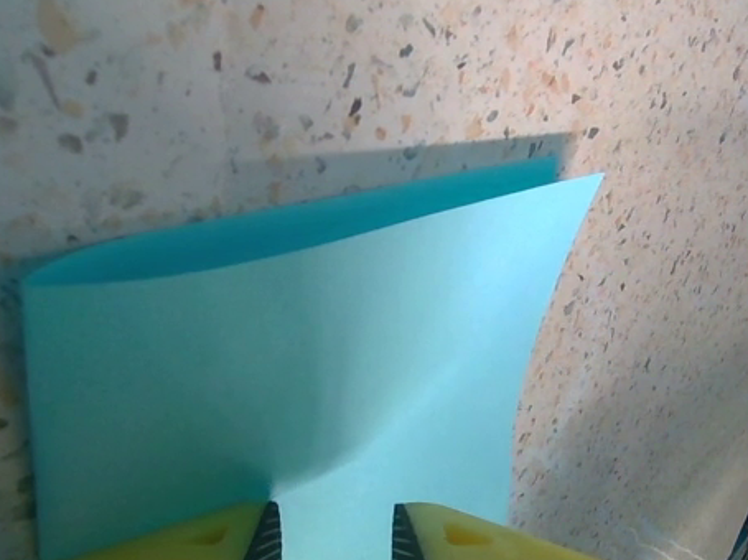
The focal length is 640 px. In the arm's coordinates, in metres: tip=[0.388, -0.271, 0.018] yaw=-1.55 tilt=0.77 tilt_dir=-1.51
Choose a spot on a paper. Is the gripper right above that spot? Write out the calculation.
Paper: at (322, 356)
Going straight down, the gripper lands at: (304, 510)
Offset right in the picture: about 0.004 m
Offset up in the picture: about 0.026 m
Picture right, in the arm's axes = (cos(yaw), sin(yaw)) = (cos(-1.55), sin(-1.55)) = (0.021, -1.000)
Picture up, in the arm's axes = (-sin(yaw), cos(yaw)) = (1.000, 0.021)
Move = offset right * picture right + offset up * picture up = 0.004 * (0.021, -1.000) + 0.026 * (1.000, 0.021) = (0.026, -0.003) m
Goal = tip + move = (0.388, -0.271) + (0.026, -0.003) = (0.414, -0.274) m
Length of the move = sqrt(0.026^2 + (-0.003)^2) = 0.026 m
Lined up (within 0.02 m)? 0.026 >= 0.02, so no
